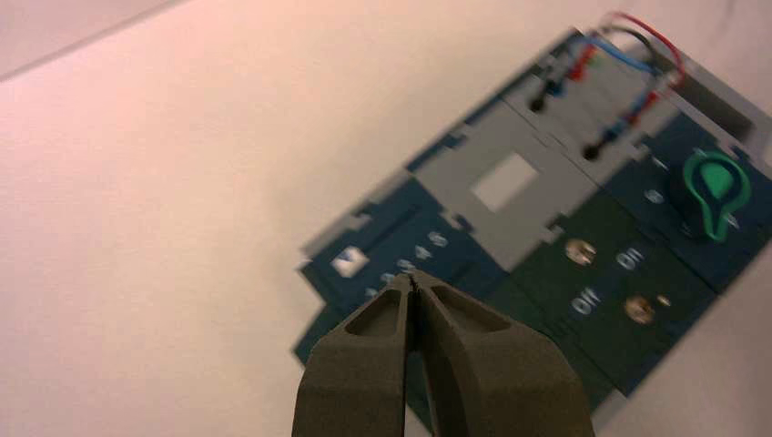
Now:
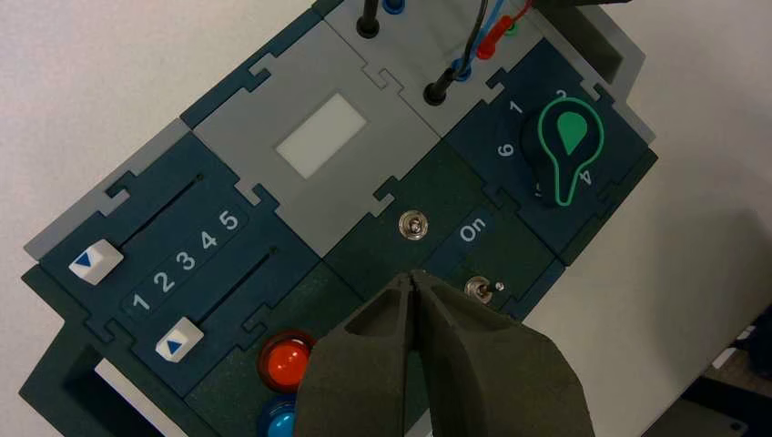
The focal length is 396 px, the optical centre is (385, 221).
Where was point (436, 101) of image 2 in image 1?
[592, 157]
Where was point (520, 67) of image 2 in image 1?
[660, 133]
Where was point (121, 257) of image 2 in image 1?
[368, 260]
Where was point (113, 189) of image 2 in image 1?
[357, 212]
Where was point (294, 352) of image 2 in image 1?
hidden
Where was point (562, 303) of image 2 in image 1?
[707, 348]
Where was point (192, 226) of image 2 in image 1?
[411, 241]
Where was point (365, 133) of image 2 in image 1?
[536, 180]
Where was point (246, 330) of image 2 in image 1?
hidden
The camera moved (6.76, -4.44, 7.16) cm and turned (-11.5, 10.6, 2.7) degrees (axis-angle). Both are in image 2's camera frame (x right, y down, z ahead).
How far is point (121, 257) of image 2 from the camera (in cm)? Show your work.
Match in image 1: (368, 260)
Lens distortion: small
With the camera's turn undone = (368, 260) rotated by (11.5, -10.6, -2.7) degrees = (293, 183)
Disparity in x = 293 - 121 = 172 px
Pixels from centre = 293 - 385 = -92 px
Depth = (focal length * move right - pixels from centre * move ahead) / disparity = (396 * 6.76 - (-92) * 7.16) / 172 = (2676.96 - (-658.72)) / 172 = 3335.68 / 172 = 19.4 cm
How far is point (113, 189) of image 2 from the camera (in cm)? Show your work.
Match in image 1: (357, 212)
Lens distortion: small
With the camera's turn undone = (357, 212) rotated by (11.5, -10.6, -2.7) degrees = (277, 132)
Disparity in x = 277 - 113 = 164 px
Pixels from centre = 277 - 385 = -108 px
Depth = (focal length * move right - pixels from centre * move ahead) / disparity = (396 * 6.76 - (-108) * 7.16) / 164 = (2676.96 - (-773.28)) / 164 = 3450.24 / 164 = 21.0 cm
